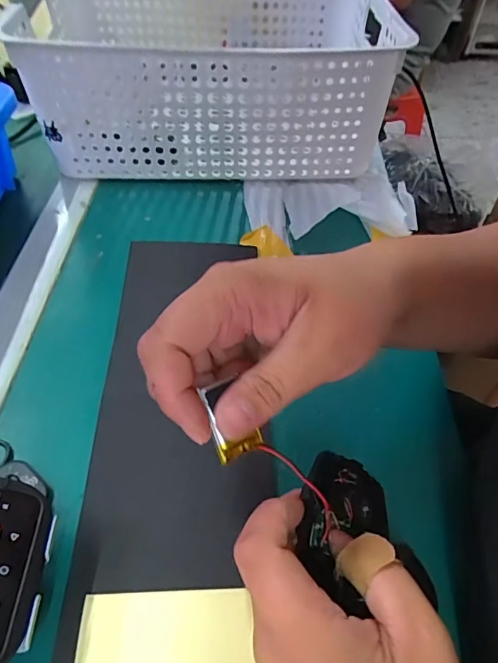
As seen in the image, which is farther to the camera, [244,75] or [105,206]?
[105,206]

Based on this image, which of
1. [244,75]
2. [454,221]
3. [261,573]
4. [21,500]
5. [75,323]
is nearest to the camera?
[261,573]

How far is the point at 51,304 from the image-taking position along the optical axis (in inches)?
14.87

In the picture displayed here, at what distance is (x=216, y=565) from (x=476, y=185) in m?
1.157

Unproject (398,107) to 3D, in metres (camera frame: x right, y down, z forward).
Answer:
(0.432, -0.639, 1.390)

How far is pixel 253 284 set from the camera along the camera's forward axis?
180 millimetres

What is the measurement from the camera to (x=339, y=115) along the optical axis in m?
0.440

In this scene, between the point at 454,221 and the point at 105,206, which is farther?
the point at 454,221

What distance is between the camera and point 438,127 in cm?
239.8

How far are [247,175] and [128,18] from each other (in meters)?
0.270

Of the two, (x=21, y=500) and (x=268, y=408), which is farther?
(x=21, y=500)

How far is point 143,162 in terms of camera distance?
47.3cm

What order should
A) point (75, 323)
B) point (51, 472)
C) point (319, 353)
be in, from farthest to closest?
point (75, 323), point (51, 472), point (319, 353)

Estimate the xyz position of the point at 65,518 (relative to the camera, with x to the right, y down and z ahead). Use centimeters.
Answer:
(-10.3, 10.5, 26.2)

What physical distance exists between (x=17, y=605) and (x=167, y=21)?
2.059 ft

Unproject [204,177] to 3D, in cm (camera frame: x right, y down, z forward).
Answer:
(-4.4, -15.4, 49.0)

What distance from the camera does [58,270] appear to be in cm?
40.3

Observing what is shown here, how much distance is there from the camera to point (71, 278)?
40.0 centimetres

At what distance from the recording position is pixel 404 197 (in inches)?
18.46

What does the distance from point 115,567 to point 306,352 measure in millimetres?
160

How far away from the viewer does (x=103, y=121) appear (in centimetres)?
43.8

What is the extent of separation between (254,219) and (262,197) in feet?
0.102

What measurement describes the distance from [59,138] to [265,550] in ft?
1.395
